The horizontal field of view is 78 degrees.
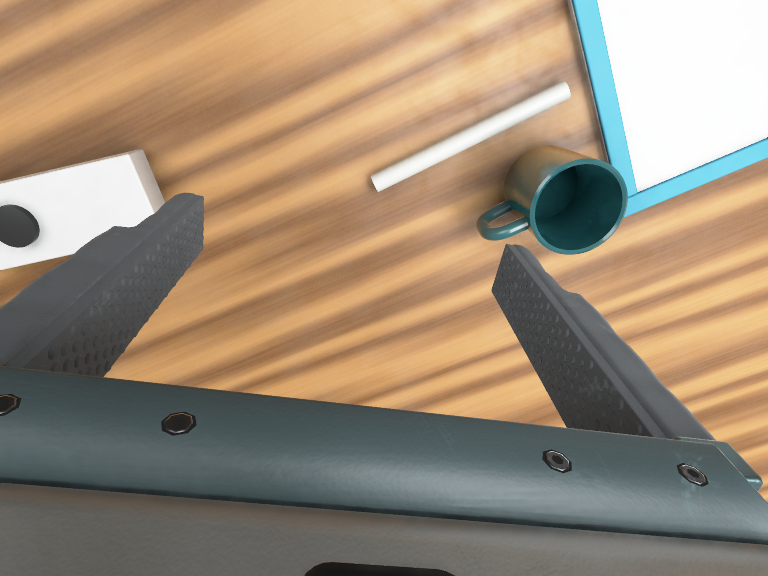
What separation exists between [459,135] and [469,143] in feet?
0.036

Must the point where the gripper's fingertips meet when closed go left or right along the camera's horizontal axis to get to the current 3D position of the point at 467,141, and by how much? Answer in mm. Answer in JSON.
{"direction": "right", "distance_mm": 84}

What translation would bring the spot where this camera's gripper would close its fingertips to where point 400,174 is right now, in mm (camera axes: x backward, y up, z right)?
(-209, 81, 26)

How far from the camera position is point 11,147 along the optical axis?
15.95 inches

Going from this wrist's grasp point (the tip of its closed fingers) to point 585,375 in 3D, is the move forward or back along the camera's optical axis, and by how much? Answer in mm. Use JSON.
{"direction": "back", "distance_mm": 74}

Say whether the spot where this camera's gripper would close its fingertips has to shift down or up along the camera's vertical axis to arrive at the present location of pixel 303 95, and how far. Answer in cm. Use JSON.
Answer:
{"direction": "up", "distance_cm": 14.4}

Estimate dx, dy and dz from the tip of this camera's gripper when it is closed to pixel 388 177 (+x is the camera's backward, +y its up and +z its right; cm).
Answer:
(-21.0, 7.9, 1.6)

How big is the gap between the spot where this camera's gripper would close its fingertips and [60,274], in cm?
11.3

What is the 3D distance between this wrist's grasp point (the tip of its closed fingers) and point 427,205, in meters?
0.251

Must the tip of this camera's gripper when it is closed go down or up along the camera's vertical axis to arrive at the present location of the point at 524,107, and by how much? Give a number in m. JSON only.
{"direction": "up", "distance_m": 0.133}

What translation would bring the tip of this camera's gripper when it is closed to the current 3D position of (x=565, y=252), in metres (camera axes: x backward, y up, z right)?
(-0.173, 0.010, 0.157)

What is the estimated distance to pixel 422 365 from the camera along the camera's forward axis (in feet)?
1.710

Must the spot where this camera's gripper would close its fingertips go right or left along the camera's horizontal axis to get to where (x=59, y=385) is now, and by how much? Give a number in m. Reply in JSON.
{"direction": "left", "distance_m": 0.037}

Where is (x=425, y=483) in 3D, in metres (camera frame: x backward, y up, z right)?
(-0.067, -0.028, 0.006)

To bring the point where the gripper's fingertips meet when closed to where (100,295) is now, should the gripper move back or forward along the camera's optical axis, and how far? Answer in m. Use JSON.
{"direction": "back", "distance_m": 0.091}

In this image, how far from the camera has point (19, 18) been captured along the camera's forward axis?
0.366 metres

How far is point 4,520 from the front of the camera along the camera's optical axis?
2.02 inches

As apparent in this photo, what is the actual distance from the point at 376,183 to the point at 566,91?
0.574 feet

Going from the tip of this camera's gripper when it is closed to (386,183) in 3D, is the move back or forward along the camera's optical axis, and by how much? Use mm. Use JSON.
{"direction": "forward", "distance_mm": 212}
